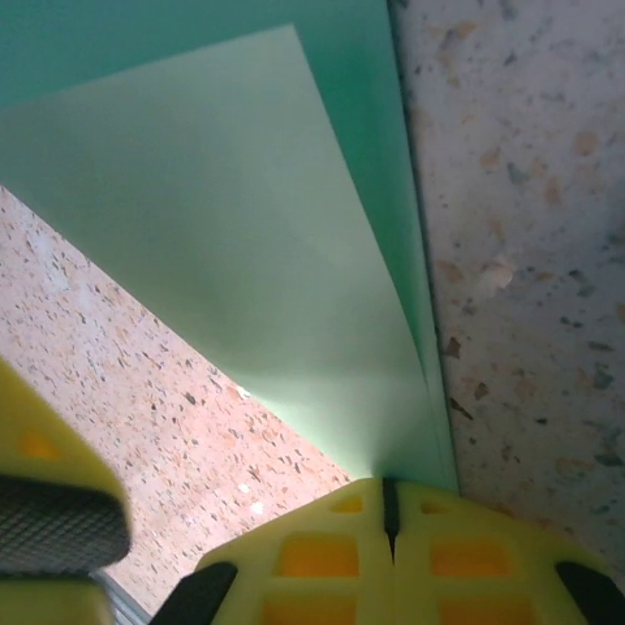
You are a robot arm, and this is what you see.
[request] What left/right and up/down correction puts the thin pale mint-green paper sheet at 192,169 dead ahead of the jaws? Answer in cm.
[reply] 3.3 cm left; 5.7 cm up
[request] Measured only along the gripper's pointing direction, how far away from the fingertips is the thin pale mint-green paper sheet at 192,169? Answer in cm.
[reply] 1.6 cm
